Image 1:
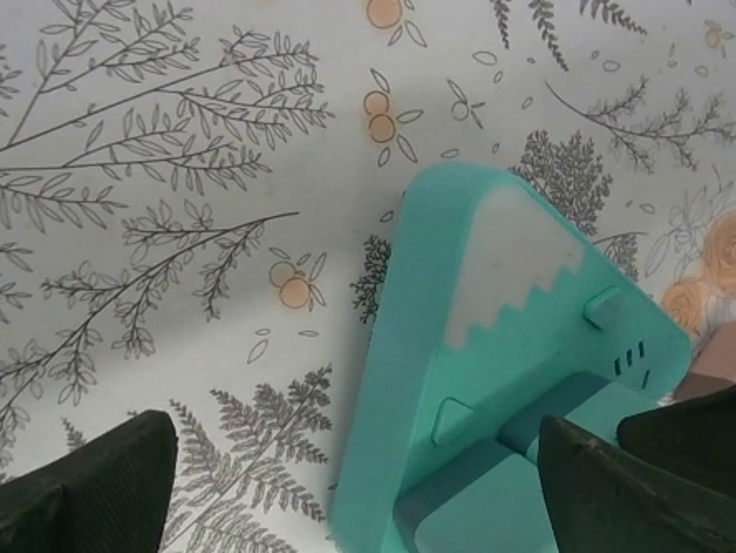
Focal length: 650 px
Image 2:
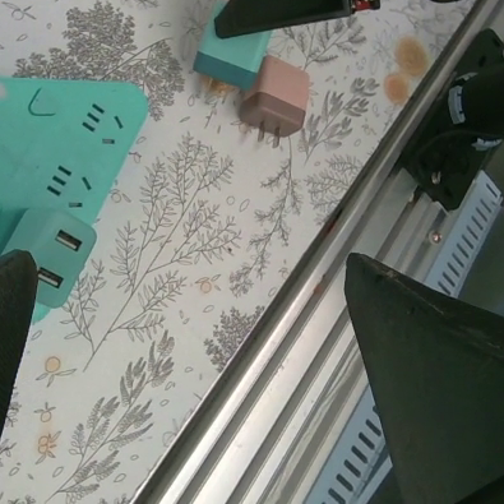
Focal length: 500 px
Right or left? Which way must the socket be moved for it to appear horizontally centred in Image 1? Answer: left
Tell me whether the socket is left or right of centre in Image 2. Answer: left
